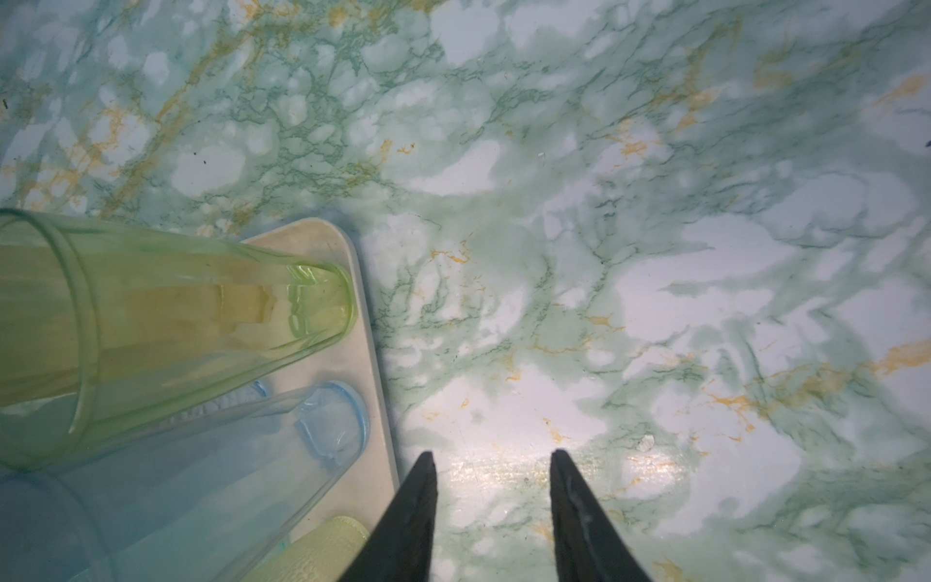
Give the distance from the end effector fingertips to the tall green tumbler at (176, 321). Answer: 0.123 m.
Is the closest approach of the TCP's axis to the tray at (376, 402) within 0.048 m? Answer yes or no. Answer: No.
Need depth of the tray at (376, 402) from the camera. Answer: The tray at (376, 402) sits about 0.226 m away.
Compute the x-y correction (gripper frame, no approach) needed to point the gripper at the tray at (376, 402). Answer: Move the gripper 0.075 m left and 0.082 m down.
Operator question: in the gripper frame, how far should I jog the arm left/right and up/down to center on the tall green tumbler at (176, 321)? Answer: Shift 0.115 m left and 0.022 m up.
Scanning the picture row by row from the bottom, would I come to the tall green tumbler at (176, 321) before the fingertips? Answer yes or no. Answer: No.
